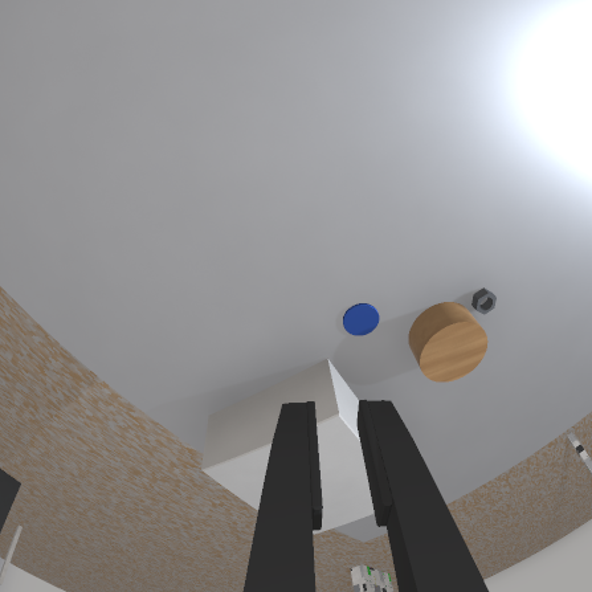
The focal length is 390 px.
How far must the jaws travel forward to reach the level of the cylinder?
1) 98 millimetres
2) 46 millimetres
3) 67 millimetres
1) 98 millimetres
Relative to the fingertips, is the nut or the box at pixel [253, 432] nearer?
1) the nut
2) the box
2) the box
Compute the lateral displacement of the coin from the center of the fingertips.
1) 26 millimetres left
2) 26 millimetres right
2) 26 millimetres right
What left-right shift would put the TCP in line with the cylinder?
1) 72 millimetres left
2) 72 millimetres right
2) 72 millimetres right
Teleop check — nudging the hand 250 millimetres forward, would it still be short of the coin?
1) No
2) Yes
1) No
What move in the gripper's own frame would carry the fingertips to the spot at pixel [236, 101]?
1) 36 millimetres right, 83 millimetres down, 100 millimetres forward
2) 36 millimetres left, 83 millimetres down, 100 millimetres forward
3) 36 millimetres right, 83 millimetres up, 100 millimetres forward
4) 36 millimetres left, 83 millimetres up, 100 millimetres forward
4) 36 millimetres left, 83 millimetres up, 100 millimetres forward
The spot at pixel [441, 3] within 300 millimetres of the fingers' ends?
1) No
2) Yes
2) Yes
